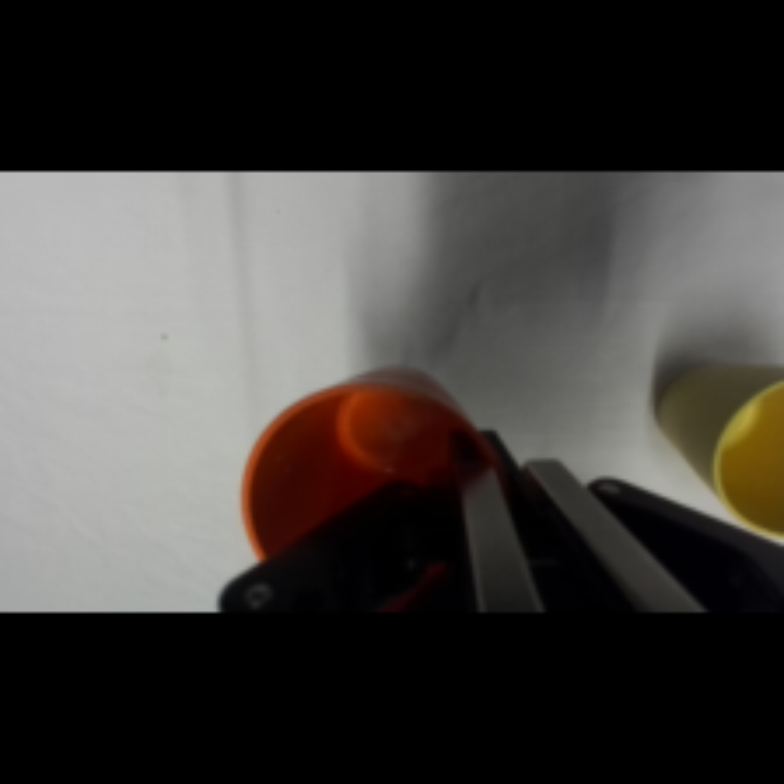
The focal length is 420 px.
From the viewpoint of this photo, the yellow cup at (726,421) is 0.19 m away.
